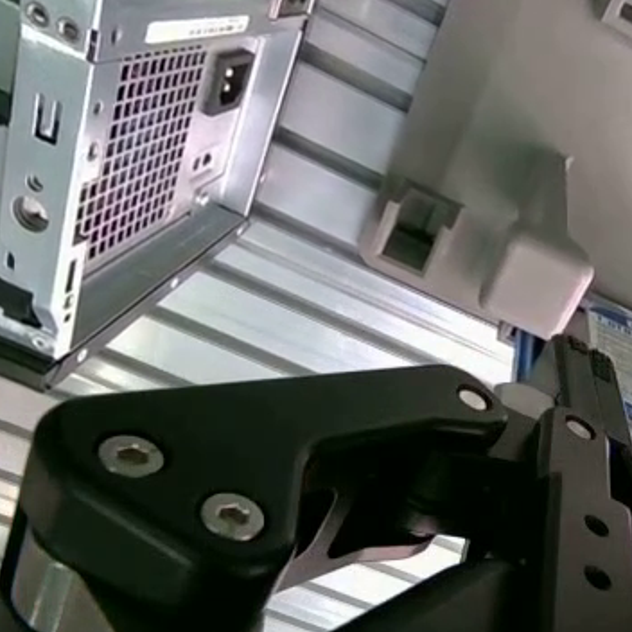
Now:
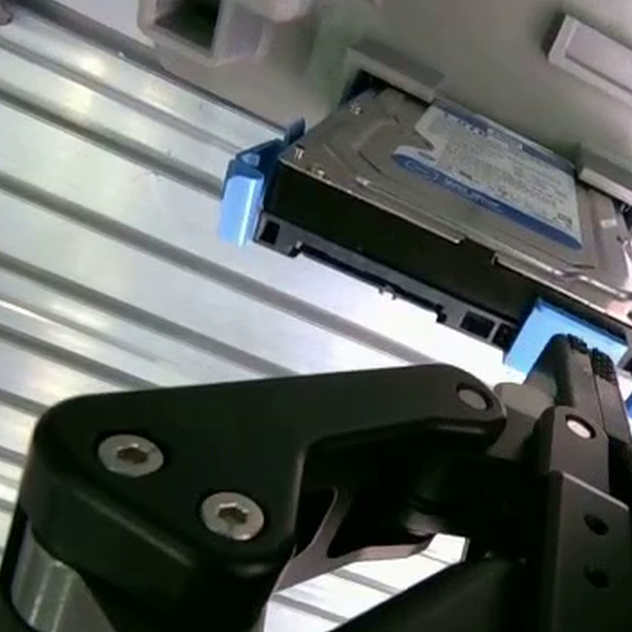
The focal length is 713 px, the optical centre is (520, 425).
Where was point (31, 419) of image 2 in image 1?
hidden
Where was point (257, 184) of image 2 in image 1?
hidden
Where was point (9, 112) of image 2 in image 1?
[236, 290]
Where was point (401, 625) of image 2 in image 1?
on the gripper
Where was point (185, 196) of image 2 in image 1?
[367, 351]
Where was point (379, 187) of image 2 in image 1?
hidden
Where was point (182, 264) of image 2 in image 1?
hidden
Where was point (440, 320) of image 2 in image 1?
out of view
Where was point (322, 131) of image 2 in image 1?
hidden
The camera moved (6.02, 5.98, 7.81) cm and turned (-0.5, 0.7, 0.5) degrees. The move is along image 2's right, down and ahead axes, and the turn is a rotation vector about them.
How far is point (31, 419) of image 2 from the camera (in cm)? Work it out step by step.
Same point in image 1: hidden, so can't triangulate
Depth by eye ~ 38.5 cm
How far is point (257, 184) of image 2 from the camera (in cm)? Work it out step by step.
Same point in image 1: hidden, so can't triangulate
Depth by eye ~ 15.4 cm
